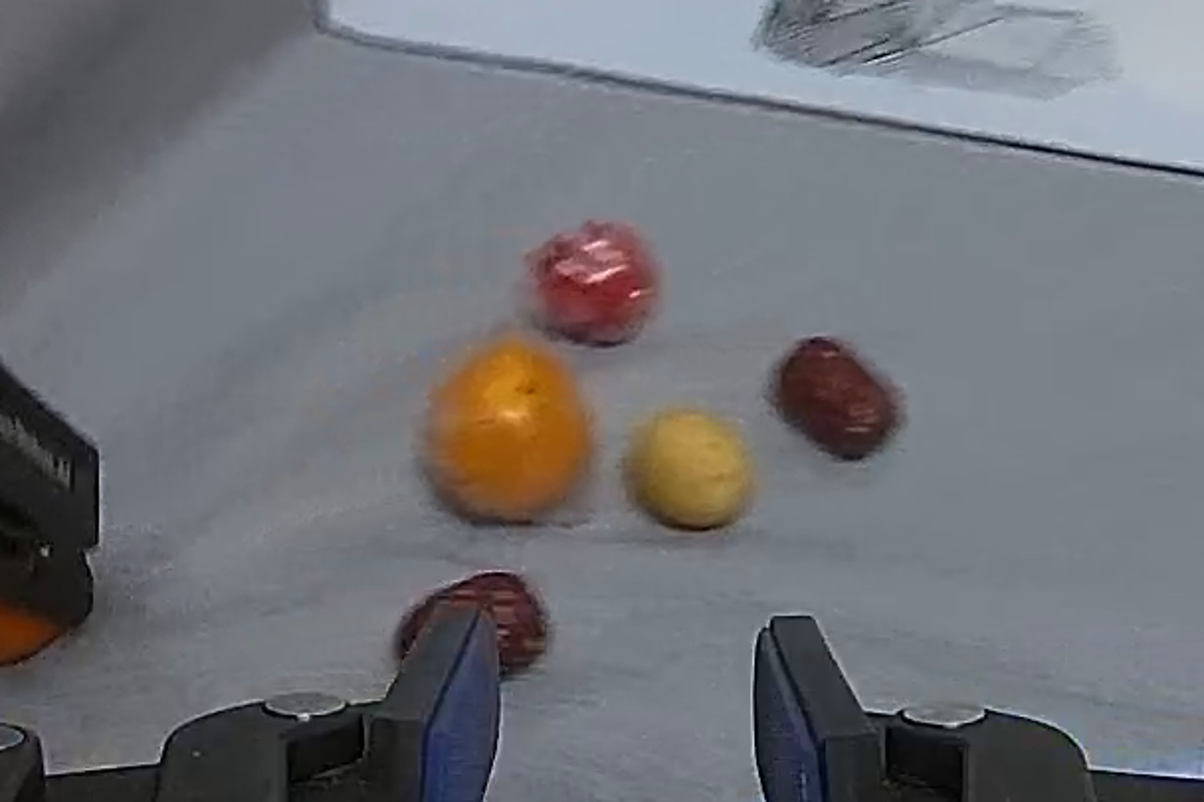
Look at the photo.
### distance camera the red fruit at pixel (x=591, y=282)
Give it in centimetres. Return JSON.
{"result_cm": 38.1}

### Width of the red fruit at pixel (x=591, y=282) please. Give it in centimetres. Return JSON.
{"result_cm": 3.3}

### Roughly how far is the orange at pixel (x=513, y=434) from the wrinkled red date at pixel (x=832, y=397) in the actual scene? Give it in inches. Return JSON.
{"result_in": 3.1}

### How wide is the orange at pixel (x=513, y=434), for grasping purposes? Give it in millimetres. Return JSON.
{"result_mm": 40}

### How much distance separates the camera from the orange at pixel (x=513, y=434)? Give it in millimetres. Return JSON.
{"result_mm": 327}

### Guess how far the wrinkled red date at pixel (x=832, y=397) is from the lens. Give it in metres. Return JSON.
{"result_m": 0.352}

